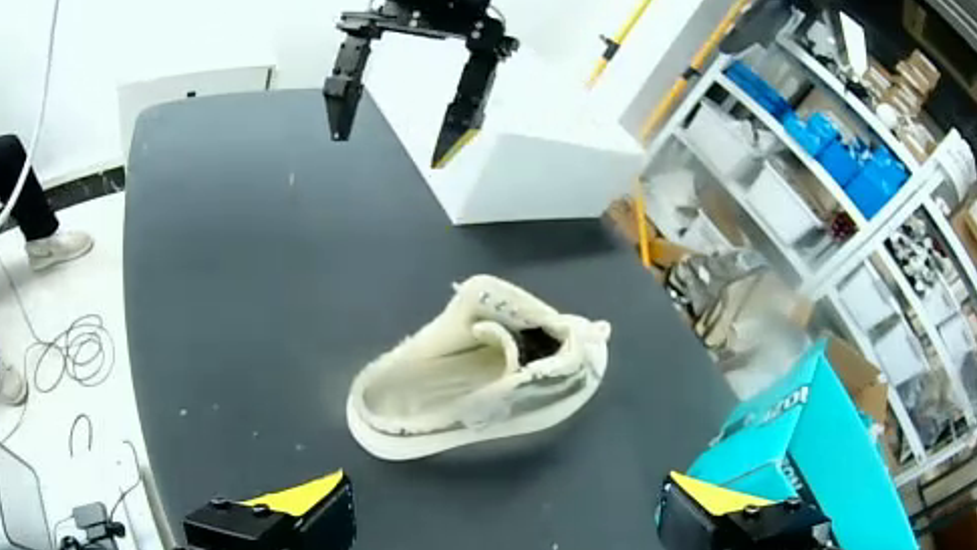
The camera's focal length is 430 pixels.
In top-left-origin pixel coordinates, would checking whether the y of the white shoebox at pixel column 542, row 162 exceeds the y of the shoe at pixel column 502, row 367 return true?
No.
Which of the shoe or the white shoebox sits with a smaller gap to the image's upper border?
The white shoebox.
